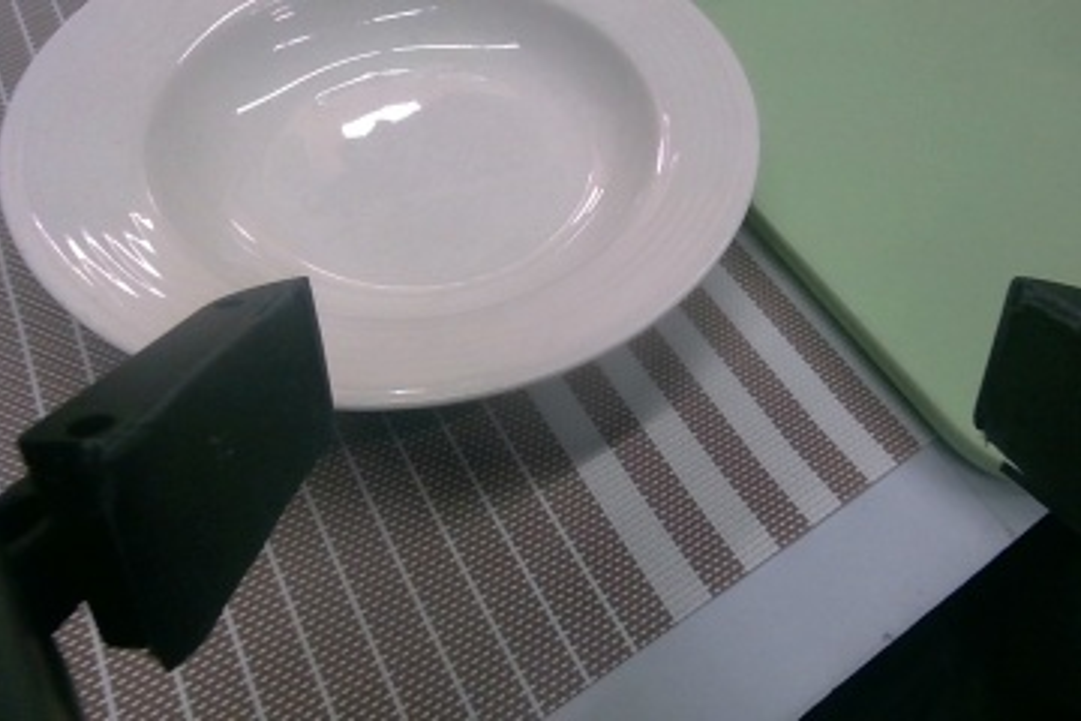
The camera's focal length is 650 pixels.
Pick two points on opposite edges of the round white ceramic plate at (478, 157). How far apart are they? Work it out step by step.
True size ≈ 19.6 cm
Edge pixels: (4, 204), (746, 204)
Size in the image = 746 - 4 = 742 px
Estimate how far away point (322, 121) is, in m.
0.23
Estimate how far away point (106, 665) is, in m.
0.14
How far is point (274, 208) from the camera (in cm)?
20.6
